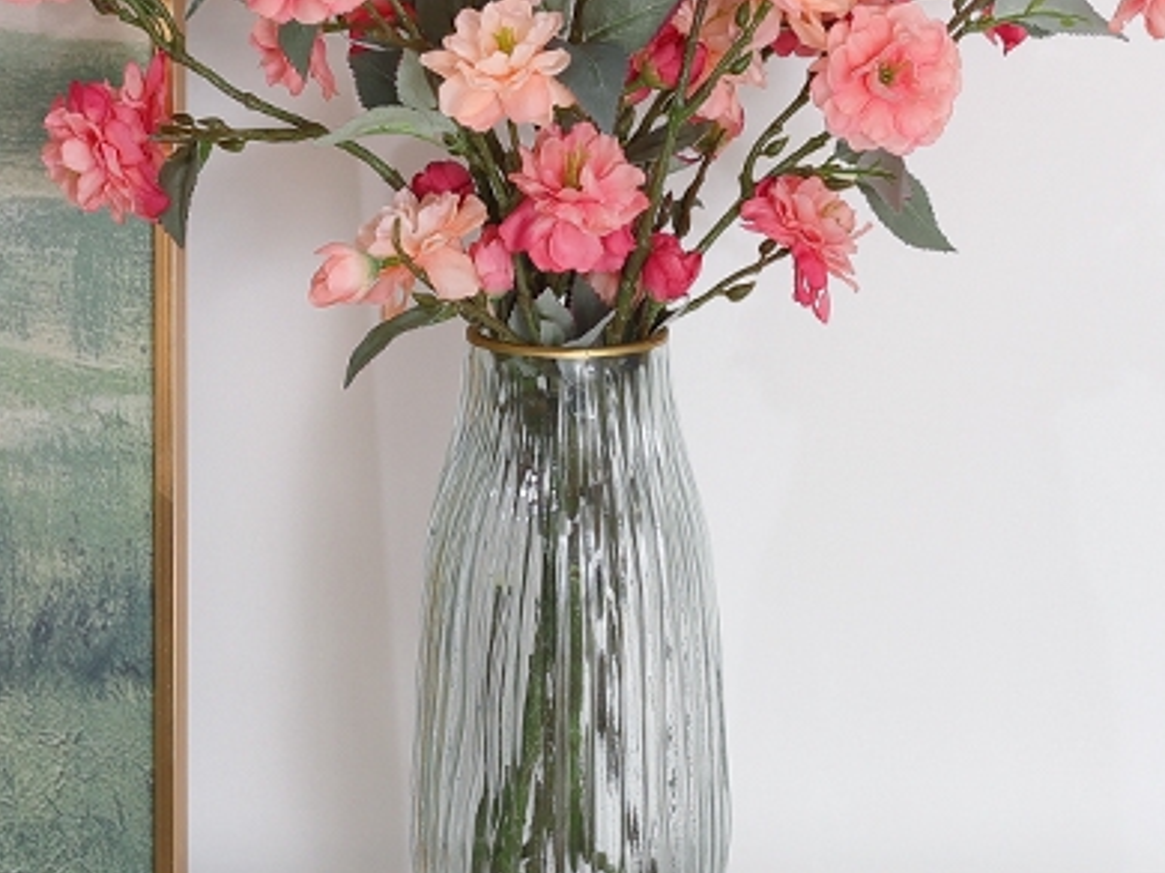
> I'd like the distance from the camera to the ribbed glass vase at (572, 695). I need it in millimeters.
1224 millimeters.
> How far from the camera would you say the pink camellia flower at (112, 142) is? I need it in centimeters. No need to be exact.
124 centimeters.
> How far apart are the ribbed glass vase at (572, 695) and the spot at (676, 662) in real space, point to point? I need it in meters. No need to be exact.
0.04 meters.
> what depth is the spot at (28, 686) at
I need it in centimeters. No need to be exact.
133 centimeters.
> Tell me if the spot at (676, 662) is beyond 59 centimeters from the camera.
Yes.
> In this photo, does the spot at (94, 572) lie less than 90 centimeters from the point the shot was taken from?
No.
